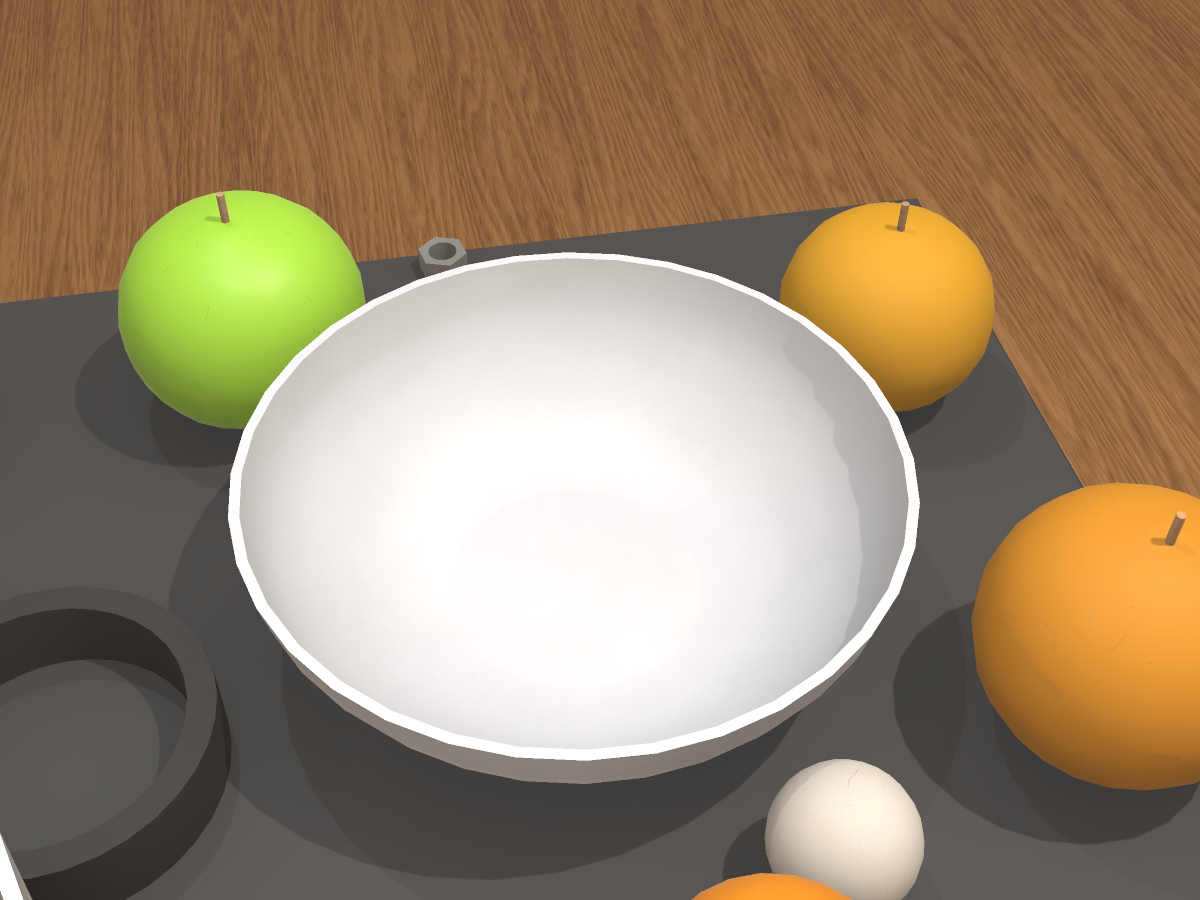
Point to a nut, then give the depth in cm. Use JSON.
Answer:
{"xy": [441, 255], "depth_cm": 56.8}

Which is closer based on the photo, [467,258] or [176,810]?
[176,810]

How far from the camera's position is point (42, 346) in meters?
0.533

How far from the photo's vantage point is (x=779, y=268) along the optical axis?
22.37 inches

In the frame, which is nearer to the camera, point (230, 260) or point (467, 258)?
point (230, 260)

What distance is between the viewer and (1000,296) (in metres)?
1.652

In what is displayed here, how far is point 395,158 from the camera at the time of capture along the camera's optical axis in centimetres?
182.1

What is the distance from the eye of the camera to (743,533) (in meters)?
0.465

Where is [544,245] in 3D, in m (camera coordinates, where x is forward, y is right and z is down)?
(0.576, -0.021, -0.079)

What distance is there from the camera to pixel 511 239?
1713 mm

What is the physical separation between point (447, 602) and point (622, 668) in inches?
2.27

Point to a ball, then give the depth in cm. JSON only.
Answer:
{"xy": [846, 830], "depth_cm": 35.9}

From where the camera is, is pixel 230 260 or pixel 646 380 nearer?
pixel 230 260

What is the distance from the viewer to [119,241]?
170.2cm

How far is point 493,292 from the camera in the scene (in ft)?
1.589

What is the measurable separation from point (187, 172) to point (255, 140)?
0.098 meters

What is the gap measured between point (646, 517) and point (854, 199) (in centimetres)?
136.9

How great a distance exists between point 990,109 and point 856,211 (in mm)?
1521

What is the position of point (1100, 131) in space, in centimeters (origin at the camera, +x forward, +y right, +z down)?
(187.9, 63.0, -40.1)
